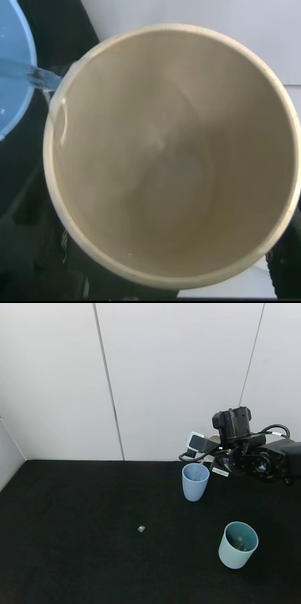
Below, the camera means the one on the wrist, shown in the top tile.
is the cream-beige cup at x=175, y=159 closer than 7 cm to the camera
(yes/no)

No.

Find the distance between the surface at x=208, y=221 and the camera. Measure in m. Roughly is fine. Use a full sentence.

The distance between the lens and the surface at x=208, y=221 is 0.11 m.

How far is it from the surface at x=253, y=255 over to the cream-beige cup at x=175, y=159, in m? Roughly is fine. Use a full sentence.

A string stretched from the surface at x=253, y=255 to the cream-beige cup at x=175, y=159 would measure 0.06 m.

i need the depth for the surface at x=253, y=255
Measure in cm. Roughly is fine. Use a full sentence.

The range from the camera to the surface at x=253, y=255 is 7 cm.

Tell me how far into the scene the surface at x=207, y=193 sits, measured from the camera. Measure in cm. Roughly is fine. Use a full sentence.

Along the camera's viewing axis, the surface at x=207, y=193 is 12 cm out.

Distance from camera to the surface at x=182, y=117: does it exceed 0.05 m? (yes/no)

Yes.

